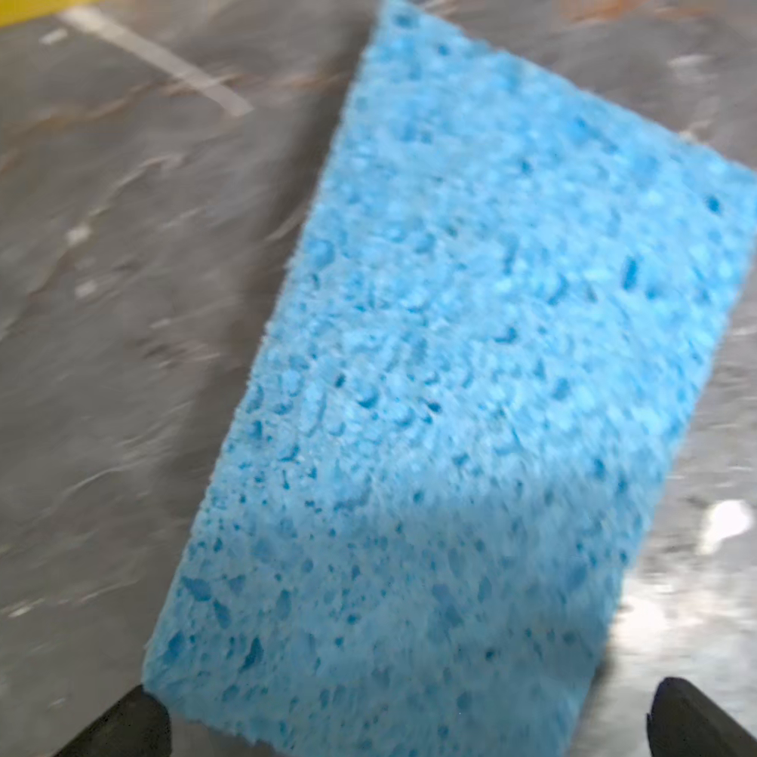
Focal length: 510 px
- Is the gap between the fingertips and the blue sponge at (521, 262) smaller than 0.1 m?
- Yep.
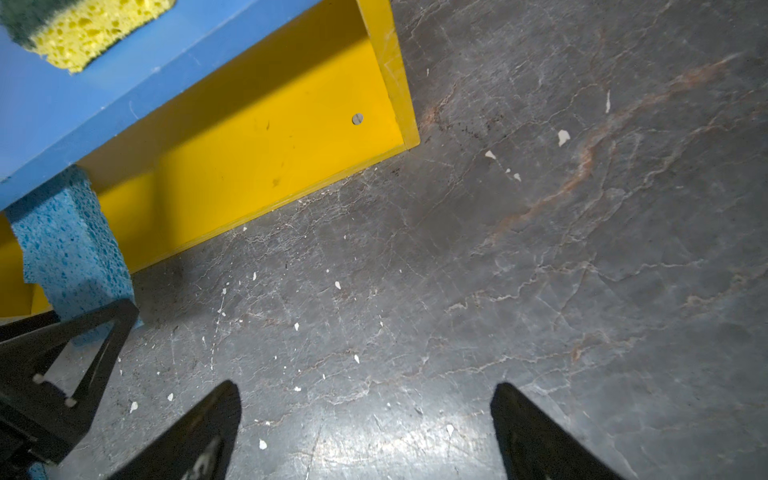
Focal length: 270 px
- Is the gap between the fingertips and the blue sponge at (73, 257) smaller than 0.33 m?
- Yep.
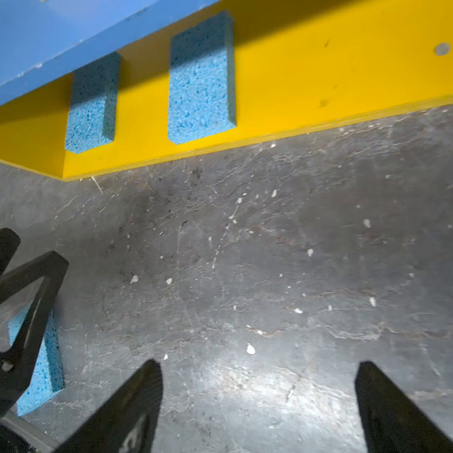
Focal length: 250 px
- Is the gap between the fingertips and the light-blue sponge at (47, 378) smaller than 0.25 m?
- Nope.
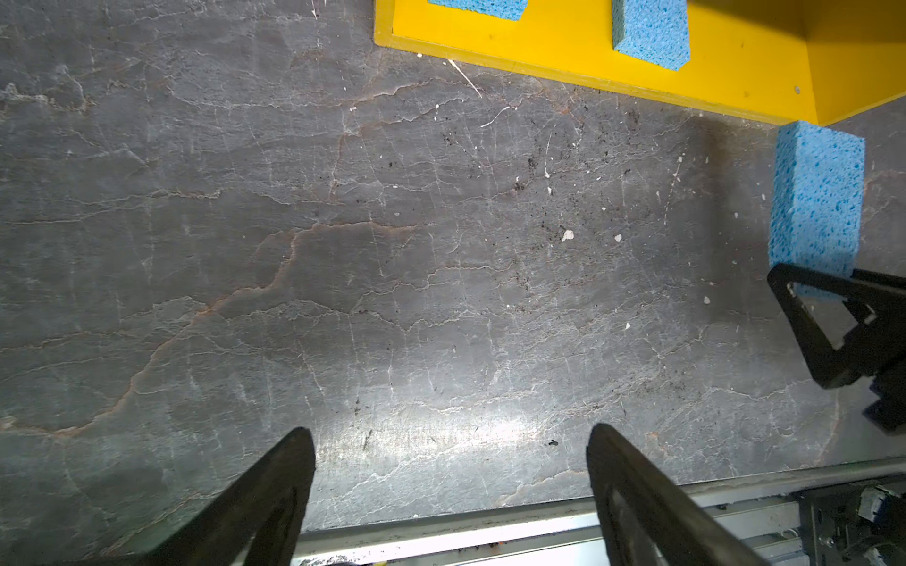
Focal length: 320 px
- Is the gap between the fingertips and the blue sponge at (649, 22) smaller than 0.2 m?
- Nope.
